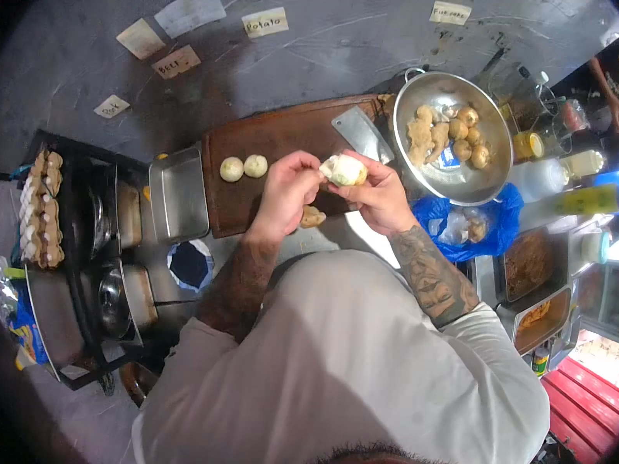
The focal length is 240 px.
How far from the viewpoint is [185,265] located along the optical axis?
2.077ft

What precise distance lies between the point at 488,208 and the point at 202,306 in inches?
27.72

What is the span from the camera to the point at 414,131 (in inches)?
19.98

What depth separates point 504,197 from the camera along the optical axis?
0.424 m

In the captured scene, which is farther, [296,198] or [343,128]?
[343,128]

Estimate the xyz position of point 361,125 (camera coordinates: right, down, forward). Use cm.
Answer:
(12.9, -27.0, 54.8)

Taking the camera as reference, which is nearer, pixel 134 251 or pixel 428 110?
pixel 428 110

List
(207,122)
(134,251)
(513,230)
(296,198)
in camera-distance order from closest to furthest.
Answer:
1. (296,198)
2. (513,230)
3. (207,122)
4. (134,251)

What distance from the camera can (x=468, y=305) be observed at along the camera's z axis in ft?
1.035

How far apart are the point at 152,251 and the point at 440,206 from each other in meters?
0.820

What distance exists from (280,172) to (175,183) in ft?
1.541

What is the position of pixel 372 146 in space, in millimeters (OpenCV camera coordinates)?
(152, -208, 541)

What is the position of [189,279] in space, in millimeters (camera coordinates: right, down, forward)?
(-356, 143, 633)

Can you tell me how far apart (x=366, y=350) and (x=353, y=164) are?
0.236 m

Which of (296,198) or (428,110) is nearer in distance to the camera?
(296,198)

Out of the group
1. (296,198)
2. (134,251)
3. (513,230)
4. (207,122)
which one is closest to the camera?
(296,198)

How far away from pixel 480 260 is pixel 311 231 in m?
0.515

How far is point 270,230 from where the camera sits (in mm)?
320

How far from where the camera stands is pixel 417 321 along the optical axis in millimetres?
288

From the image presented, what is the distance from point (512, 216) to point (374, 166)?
1.381ft

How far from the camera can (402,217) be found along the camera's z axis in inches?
12.80

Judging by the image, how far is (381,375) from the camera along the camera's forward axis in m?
0.205

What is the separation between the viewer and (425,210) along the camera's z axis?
0.472 metres
